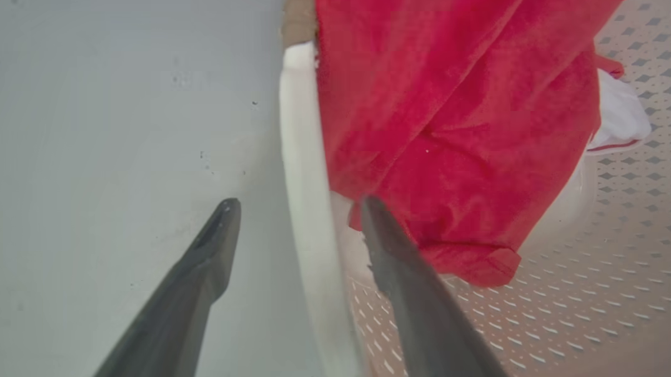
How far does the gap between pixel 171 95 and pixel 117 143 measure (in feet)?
0.205

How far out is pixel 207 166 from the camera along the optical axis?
258 millimetres

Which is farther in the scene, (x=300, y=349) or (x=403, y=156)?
(x=300, y=349)

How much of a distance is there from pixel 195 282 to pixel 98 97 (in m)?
0.257

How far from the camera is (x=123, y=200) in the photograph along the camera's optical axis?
0.820 ft

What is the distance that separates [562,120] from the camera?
0.215 m

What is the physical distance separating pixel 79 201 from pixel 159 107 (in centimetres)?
10.8

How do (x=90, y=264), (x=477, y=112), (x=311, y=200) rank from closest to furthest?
1. (x=311, y=200)
2. (x=477, y=112)
3. (x=90, y=264)

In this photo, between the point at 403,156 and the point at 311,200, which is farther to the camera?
the point at 403,156

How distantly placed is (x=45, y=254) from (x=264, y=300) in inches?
7.72

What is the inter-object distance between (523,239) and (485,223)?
0.037 metres

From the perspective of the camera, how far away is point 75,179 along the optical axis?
0.797 feet

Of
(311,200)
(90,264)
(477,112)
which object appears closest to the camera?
(311,200)

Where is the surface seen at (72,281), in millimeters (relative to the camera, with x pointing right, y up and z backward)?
(-228, -81, -244)

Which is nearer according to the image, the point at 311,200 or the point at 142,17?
the point at 311,200

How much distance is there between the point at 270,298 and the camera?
10.48 inches

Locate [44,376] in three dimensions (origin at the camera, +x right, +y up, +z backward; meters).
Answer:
(-0.259, -0.170, -0.242)

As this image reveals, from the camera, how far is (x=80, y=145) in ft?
0.792

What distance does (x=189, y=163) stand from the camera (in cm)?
25.6

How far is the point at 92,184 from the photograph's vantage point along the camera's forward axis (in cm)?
24.6

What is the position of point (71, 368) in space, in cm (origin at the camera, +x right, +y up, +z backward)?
(-23.3, -16.1, -24.4)

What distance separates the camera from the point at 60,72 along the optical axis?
0.232 meters

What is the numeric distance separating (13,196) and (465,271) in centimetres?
38.8
